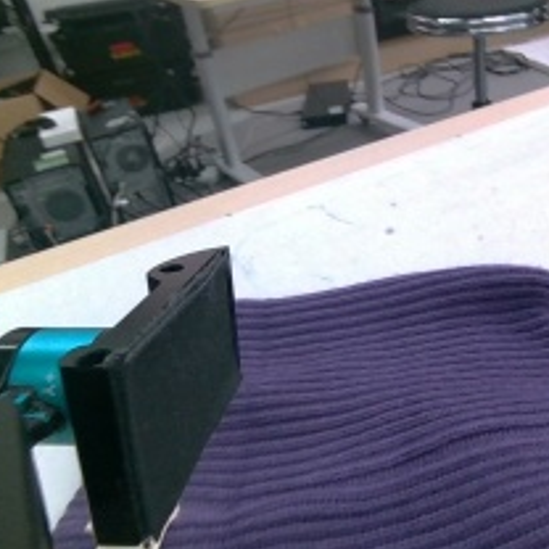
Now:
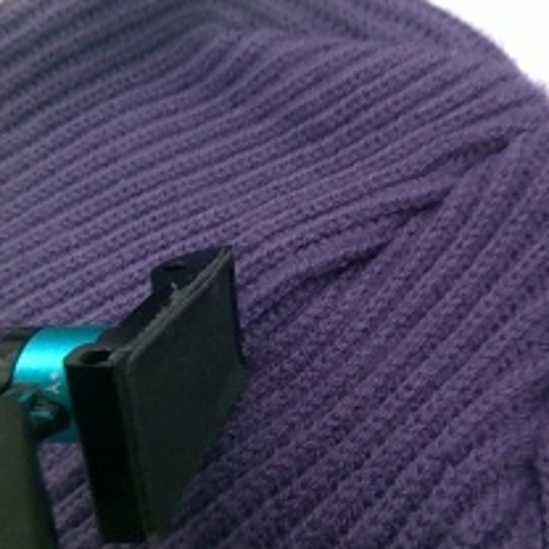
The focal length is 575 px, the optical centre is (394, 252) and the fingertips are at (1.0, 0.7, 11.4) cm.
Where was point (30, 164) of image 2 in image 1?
[422, 343]
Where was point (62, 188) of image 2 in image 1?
[430, 358]
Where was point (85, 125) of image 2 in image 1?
[460, 333]
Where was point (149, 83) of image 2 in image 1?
[501, 324]
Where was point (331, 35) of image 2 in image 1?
out of view
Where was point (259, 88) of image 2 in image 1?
out of view
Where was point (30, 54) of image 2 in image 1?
[448, 294]
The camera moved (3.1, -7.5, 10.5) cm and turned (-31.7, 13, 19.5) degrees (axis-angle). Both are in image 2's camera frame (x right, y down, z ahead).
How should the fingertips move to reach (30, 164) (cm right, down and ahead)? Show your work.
Match in image 1: (422, 343)
Lens distortion: small
Corrected for the turn = (422, 343) rotated by (31.7, -13, -19.5) degrees = (260, 24)
Disparity in x = 260 - 30 = 230 px
Pixels from centre = 260 - 394 = -134 px
Depth = (focal length * move right - pixels from centre * move ahead) / disparity = (575 * 3.1 - (-134) * 10.5) / 230 = (1782.5 - (-1407)) / 230 = 3189.5 / 230 = 13.9 cm
Right of the camera = (x - centre x) * depth / focal length = (30 - 394) * 13.9 / 575 = -8.8 cm
Down from the camera = (y - centre y) * depth / focal length = (164 - 252) * 13.9 / 575 = -2.1 cm
Offset = (right, down, depth) - fingertips = (-8.8, -2.1, 13.9) - (1.0, 0.7, 11.4) = (-9.8, -2.8, 2.5) cm
Between the fingers? no
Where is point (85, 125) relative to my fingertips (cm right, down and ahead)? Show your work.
Match in image 1: (460, 333)
Lens distortion: small
Corrected for the turn = (460, 333) rotated by (31.7, -13, -19.5) degrees = (295, -1)
Disparity in x = 295 - 85 = 210 px
Pixels from centre = 295 - 394 = -99 px
Depth = (focal length * move right - pixels from centre * move ahead) / disparity = (575 * 3.1 - (-99) * 10.5) / 210 = (1782.5 - (-1039.5)) / 210 = 2822 / 210 = 13.4 cm
Right of the camera = (x - centre x) * depth / focal length = (85 - 394) * 13.4 / 575 = -7.2 cm
Down from the camera = (y - centre y) * depth / focal length = (125 - 252) * 13.4 / 575 = -3.0 cm
Offset = (right, down, depth) - fingertips = (-7.2, -3.0, 13.4) - (1.0, 0.7, 11.4) = (-8.2, -3.7, 2.0) cm
Between the fingers? no
